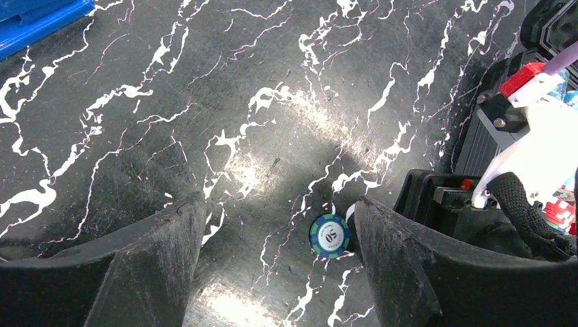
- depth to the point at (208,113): 248 millimeters.
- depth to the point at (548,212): 280 millimeters.
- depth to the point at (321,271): 267 millimeters.
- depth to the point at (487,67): 358 millimeters.
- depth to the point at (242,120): 256 millimeters.
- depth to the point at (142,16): 237 millimeters.
